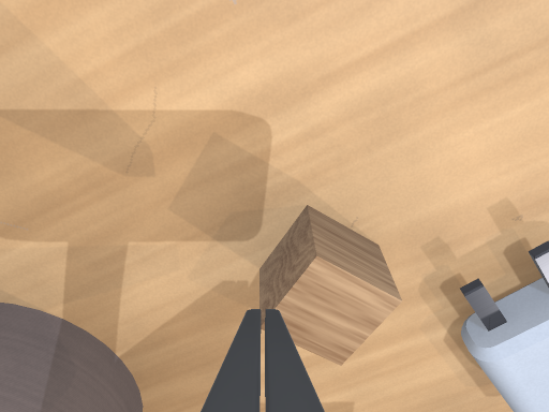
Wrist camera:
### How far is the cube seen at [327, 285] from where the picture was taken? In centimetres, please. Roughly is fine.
11 centimetres.

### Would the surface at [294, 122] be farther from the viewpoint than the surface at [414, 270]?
No.

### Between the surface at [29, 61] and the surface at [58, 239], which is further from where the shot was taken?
The surface at [58, 239].

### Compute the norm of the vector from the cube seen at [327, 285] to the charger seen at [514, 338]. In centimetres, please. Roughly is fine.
7 centimetres.

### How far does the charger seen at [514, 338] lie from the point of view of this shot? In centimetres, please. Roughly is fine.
14 centimetres.

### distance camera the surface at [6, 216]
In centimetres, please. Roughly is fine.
13 centimetres.

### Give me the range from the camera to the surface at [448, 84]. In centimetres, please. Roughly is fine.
12 centimetres.

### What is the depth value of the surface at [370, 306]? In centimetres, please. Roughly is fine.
12 centimetres.

